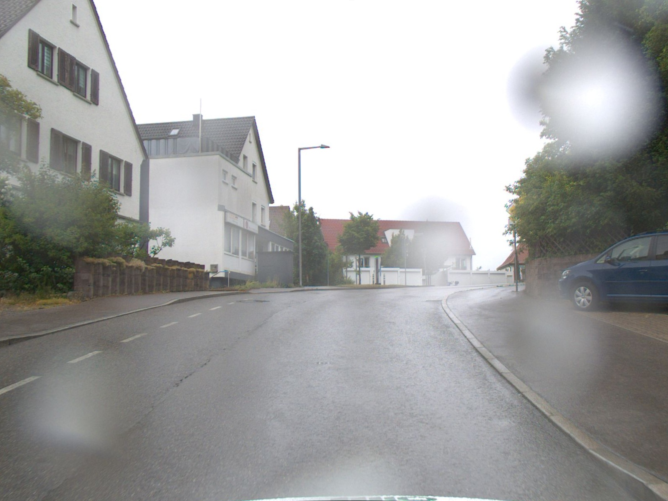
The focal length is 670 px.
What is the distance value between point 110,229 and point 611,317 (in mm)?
12953

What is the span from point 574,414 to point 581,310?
8991 millimetres

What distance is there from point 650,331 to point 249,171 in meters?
37.5

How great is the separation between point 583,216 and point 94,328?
11.9 meters

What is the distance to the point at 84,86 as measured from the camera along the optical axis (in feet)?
82.1

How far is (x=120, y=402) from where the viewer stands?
6.53 metres

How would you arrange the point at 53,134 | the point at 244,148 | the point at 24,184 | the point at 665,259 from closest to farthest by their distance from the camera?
the point at 665,259 → the point at 24,184 → the point at 53,134 → the point at 244,148

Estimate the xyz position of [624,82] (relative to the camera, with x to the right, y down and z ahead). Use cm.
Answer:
(651, -360, 1494)

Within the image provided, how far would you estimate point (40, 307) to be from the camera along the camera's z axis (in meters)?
14.9

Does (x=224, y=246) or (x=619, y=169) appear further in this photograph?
(x=224, y=246)

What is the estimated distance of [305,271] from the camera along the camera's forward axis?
210 ft

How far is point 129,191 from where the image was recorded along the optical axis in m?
27.5

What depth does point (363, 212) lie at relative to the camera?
145 ft

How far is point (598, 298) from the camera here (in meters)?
14.2

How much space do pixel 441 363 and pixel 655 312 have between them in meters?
6.90

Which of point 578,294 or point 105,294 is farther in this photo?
point 105,294

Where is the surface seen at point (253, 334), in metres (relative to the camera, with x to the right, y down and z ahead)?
(-1.39, 1.37, 11.62)

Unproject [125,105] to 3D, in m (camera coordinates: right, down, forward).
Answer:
(-8.45, -5.61, 27.42)

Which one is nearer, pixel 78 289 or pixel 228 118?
pixel 78 289

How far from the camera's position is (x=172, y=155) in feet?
120

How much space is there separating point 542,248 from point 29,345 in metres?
13.4

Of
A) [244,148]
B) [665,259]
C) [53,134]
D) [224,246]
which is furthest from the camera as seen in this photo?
[244,148]

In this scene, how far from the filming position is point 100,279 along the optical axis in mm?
18236
